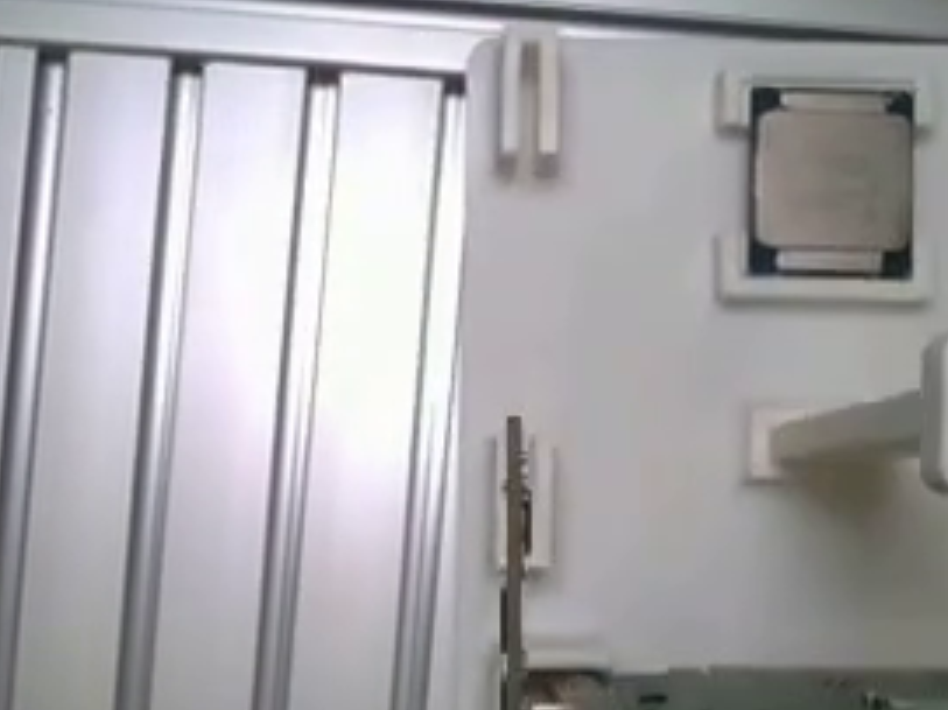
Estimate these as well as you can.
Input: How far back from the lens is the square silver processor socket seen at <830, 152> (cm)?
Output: It's about 37.1 centimetres away.
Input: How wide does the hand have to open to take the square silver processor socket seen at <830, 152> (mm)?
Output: Maybe 43 millimetres.
